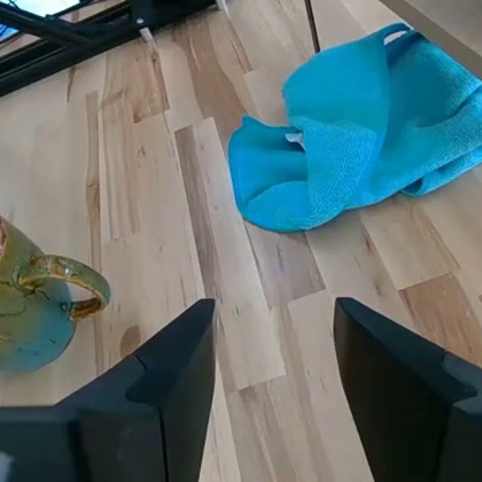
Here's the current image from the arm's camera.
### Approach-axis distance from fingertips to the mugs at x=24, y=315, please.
~0.153 metres.

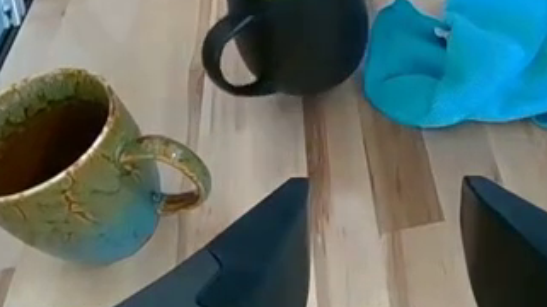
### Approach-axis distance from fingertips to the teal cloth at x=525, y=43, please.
~0.311 metres.

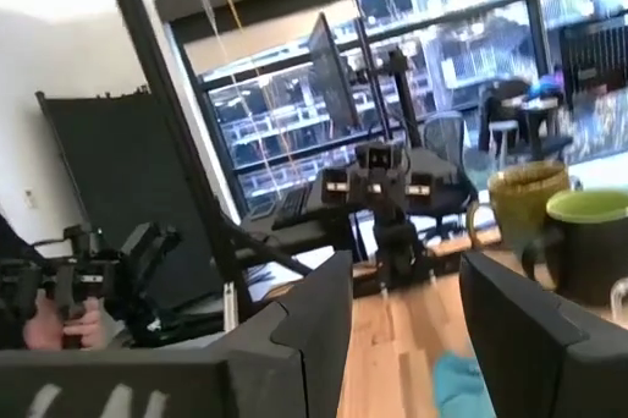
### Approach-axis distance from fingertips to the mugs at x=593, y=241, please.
~0.234 metres.

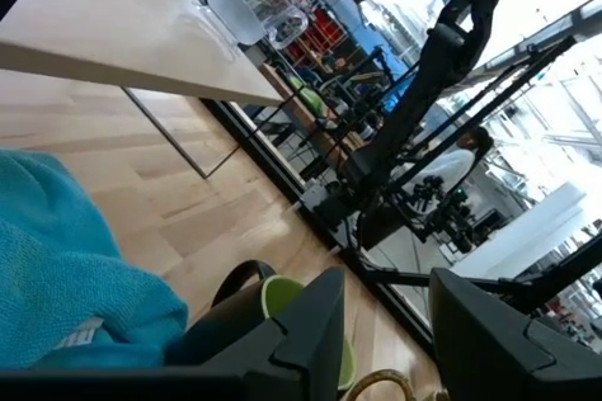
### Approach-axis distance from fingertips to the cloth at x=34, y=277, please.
~0.095 metres.

